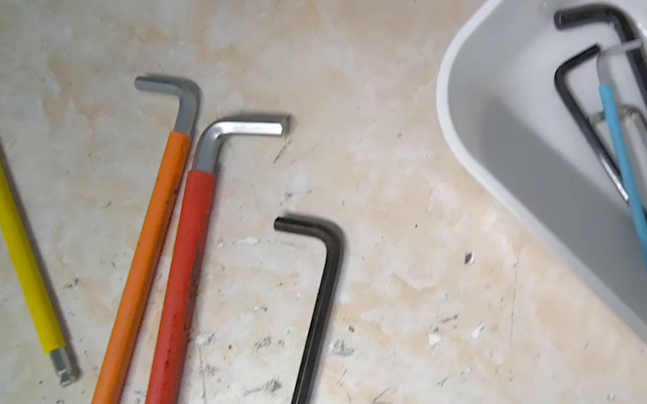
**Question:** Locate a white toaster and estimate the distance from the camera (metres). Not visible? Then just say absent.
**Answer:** absent

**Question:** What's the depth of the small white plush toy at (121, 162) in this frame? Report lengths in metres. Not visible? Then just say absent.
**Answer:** absent

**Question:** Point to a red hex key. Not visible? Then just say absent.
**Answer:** (167, 355)

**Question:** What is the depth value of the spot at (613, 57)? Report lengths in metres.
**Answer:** Approximately 0.247 m.

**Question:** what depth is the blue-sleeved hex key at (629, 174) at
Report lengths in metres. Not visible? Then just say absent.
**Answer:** It's 0.223 m away.

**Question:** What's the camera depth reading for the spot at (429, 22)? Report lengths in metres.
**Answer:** I'd estimate 0.287 m.

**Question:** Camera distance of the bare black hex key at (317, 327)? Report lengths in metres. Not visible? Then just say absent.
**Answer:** Roughly 0.272 m.

